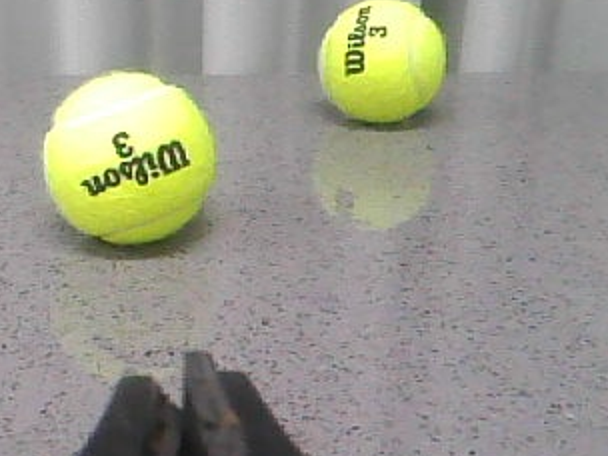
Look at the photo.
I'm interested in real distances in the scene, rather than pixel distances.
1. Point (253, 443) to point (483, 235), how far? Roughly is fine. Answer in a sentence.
The actual distance between point (253, 443) and point (483, 235) is close to 32 centimeters.
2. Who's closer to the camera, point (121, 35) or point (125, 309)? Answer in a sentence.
The nearer to the camera, of point (121, 35) and point (125, 309), is point (125, 309).
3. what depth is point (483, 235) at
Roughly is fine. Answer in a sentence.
Relative to the camera, point (483, 235) sits at a depth of 41 centimeters.
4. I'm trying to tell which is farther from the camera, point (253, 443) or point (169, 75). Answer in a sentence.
Between point (169, 75) and point (253, 443), the one that lies farther from the camera is point (169, 75).
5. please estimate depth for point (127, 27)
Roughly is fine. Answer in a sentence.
The depth of point (127, 27) is 65 centimeters.
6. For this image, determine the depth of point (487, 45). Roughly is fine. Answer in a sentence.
Point (487, 45) appears at a camera distance of 69 centimeters.
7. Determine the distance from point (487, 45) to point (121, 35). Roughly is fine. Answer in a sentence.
The direct distance between point (487, 45) and point (121, 35) works out to 25 centimeters.
